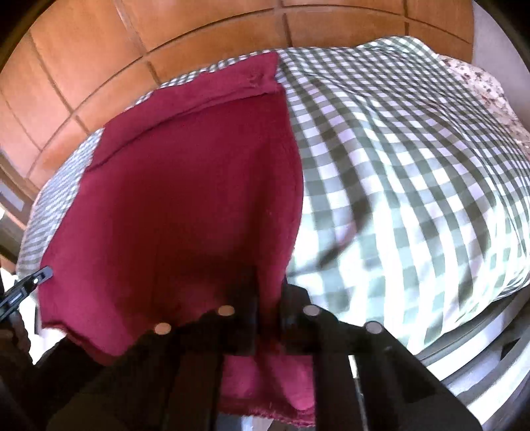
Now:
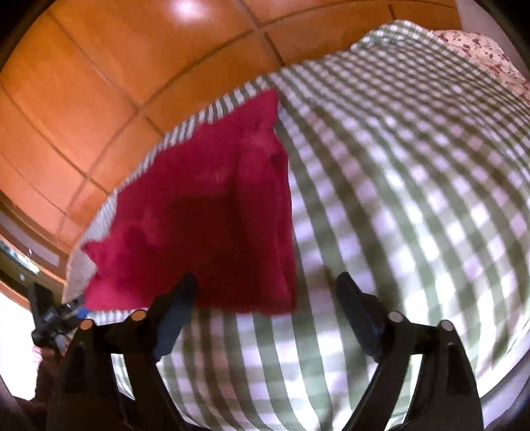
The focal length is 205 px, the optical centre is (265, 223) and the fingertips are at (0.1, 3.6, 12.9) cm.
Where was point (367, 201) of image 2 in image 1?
[346, 141]
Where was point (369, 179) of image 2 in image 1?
[350, 129]
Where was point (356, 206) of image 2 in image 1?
[337, 144]
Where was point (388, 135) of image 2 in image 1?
[371, 110]
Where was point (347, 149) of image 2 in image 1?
[335, 109]
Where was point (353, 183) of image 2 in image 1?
[336, 130]
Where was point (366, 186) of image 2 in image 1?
[346, 133]
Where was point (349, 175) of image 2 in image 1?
[334, 125]
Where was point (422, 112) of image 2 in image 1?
[405, 104]
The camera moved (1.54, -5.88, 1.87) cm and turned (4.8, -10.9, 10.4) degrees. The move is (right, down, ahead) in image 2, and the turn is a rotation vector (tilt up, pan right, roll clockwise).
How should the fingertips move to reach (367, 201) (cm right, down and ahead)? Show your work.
Match in image 1: (346, 141)
Lens distortion: too large to triangulate
Depth by eye ~ 13.6 cm
Right of the camera ~ 7.4 cm
Down from the camera ~ -1.6 cm
From the fingertips = (right, down, depth) - fingertips = (7.4, -1.6, 13.6) - (0.1, 3.6, 12.9) = (7.3, -5.2, 0.7) cm
Between the fingers? no
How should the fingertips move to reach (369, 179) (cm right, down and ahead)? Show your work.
Match in image 1: (350, 129)
Lens distortion: too large to triangulate
Depth by eye ~ 14.0 cm
Right of the camera ~ 7.9 cm
Down from the camera ~ -3.3 cm
From the fingertips = (right, down, depth) - fingertips = (7.9, -3.3, 14.0) - (0.1, 3.6, 12.9) = (7.8, -6.9, 1.1) cm
Between the fingers? no
